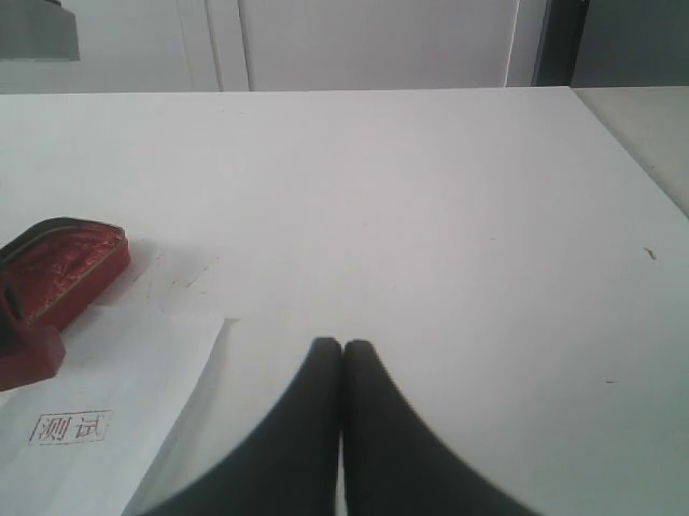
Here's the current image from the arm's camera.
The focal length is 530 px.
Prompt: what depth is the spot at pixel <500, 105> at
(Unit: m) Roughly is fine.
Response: 0.64 meters.

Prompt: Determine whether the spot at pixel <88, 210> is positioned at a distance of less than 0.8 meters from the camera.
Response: Yes.

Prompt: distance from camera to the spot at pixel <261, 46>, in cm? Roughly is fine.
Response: 98 centimeters.

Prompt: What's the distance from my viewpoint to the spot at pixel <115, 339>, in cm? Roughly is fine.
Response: 35 centimeters.

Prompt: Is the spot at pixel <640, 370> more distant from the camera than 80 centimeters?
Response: No.

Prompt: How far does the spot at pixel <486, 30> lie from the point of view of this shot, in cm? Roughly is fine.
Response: 92 centimeters.

